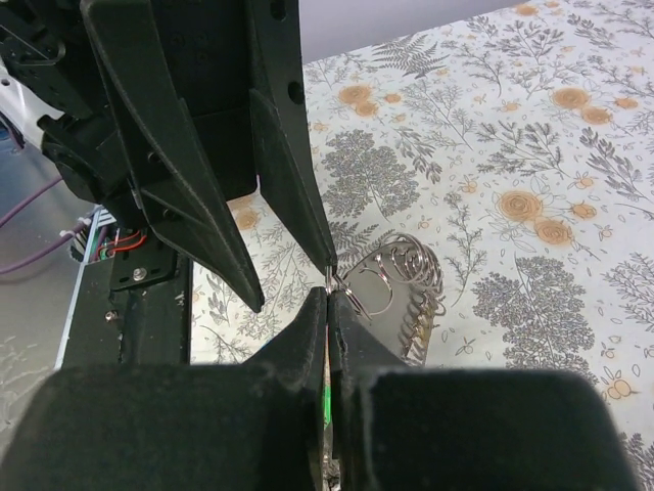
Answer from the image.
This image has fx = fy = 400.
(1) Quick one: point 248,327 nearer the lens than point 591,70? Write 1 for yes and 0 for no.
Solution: 1
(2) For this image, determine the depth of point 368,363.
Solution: Approx. 0.081 m
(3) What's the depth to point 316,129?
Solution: Approx. 0.518 m
